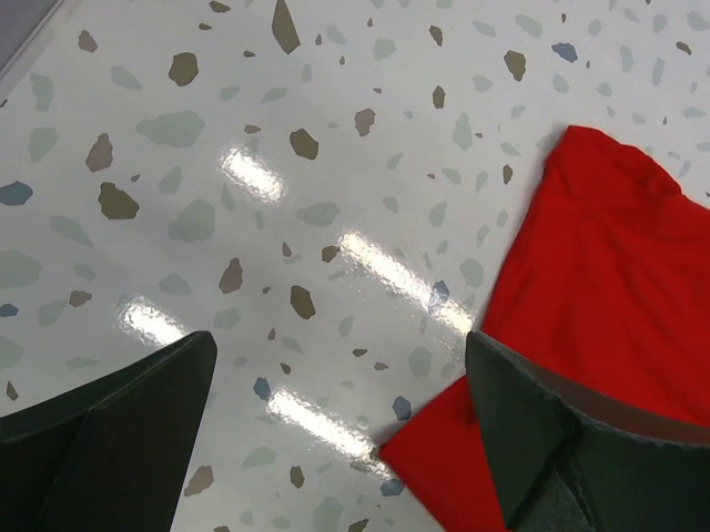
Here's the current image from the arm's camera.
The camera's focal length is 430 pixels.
teleop check: sideways distance from claw to the red cloth at pixel 600,298? No need to be exact. right 17 centimetres
Robot self-check: advance 14 centimetres in gripper direction; still short of the red cloth at pixel 600,298? (yes/no) no
